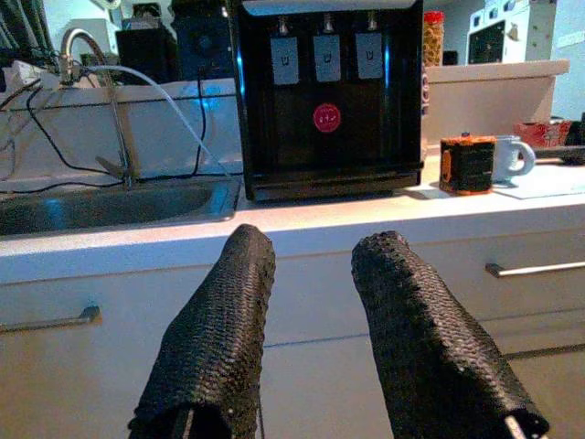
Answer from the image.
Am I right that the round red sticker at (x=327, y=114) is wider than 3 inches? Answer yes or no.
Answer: no
